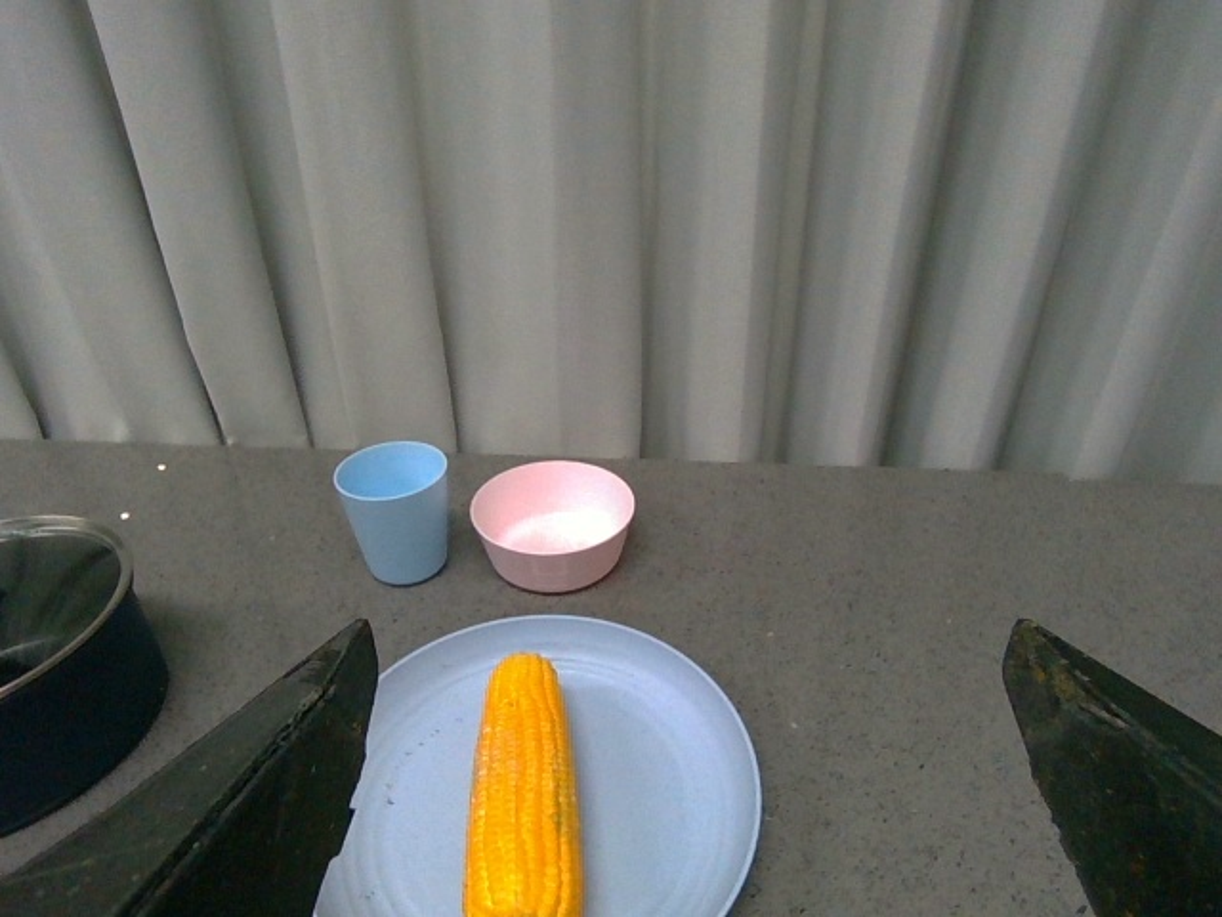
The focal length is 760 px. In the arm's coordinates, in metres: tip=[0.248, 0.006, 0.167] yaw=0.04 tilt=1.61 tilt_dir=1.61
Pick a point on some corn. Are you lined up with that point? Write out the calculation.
Corn: at (524, 830)
Spot straight below the gripper: below the picture
Offset right in the picture ≈ -0.052 m
Offset up in the picture ≈ 0.138 m
Picture right, in the arm's axes = (cos(yaw), sin(yaw)) = (cos(0.04), sin(0.04)) = (0.999, 0.040)
Picture up, in the arm's axes = (-sin(yaw), cos(yaw)) = (-0.040, 0.999)
Move = offset right × picture right + offset up × picture up = -0.052 × (0.999, 0.040) + 0.138 × (-0.040, 0.999) = (-0.057, 0.136) m
Goal = tip + move = (0.248, 0.006) + (-0.057, 0.136) = (0.191, 0.142) m
Length of the move = √((-0.057)² + 0.136²) = 0.147 m
Lined up (within 0.02 m)? 0.147 ≥ 0.02, so no
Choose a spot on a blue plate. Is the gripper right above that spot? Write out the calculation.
Blue plate: at (669, 772)
Spot straight below the gripper: below the picture
Offset right in the picture ≈ 0.015 m
Offset up in the picture ≈ 0.204 m
Picture right, in the arm's axes = (cos(yaw), sin(yaw)) = (cos(0.04), sin(0.04)) = (0.999, 0.040)
Picture up, in the arm's axes = (-sin(yaw), cos(yaw)) = (-0.040, 0.999)
Move = offset right × picture right + offset up × picture up = 0.015 × (0.999, 0.040) + 0.204 × (-0.040, 0.999) = (0.007, 0.204) m
Goal = tip + move = (0.248, 0.006) + (0.007, 0.204) = (0.255, 0.210) m
Length of the move = √(0.007² + 0.204²) = 0.204 m
Lined up (within 0.02 m)? 0.204 ≥ 0.02, so no
